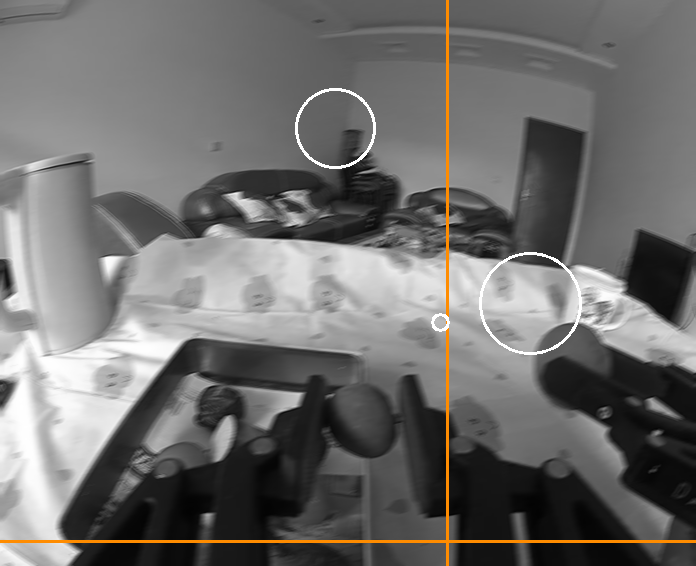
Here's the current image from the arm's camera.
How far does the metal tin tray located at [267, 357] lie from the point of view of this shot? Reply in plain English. Looks like 0.25 m.
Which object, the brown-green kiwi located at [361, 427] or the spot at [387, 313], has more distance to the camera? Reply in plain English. the spot at [387, 313]
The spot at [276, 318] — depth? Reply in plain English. The camera is 0.39 m from the spot at [276, 318].
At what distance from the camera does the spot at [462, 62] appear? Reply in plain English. I'd estimate 3.57 m.
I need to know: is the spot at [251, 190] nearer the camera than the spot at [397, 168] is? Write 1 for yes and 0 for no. 1
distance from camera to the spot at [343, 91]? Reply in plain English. 4.22 m, roughly.
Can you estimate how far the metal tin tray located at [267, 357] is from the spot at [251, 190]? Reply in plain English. Straight line: 2.86 m.
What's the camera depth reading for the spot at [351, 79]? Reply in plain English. 4.31 m.
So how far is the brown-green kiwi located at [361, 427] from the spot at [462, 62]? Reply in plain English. The distance is about 4.98 m.
